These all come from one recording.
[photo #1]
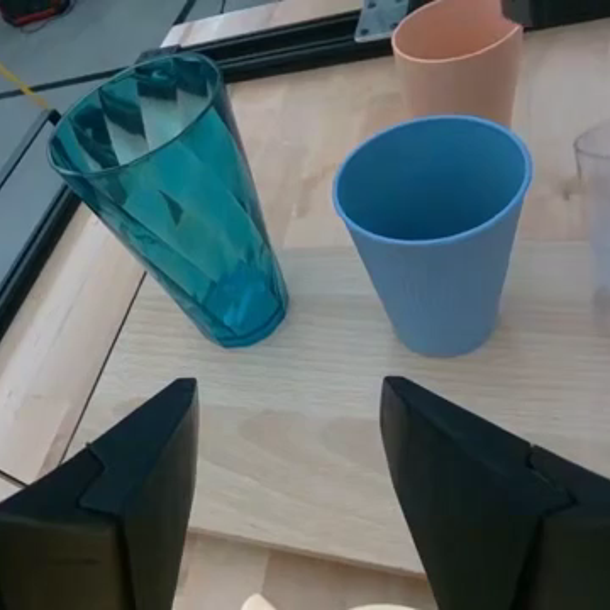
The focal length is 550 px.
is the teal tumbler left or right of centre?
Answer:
left
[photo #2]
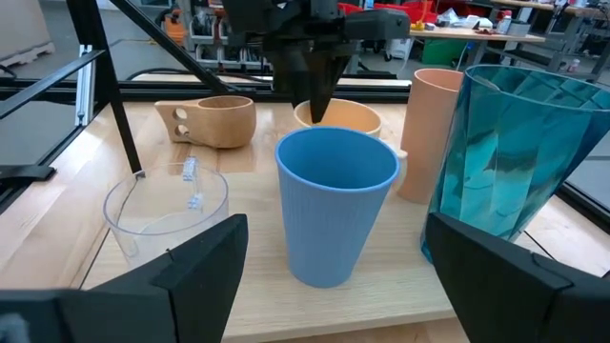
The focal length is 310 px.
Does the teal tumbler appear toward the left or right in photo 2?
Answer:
right
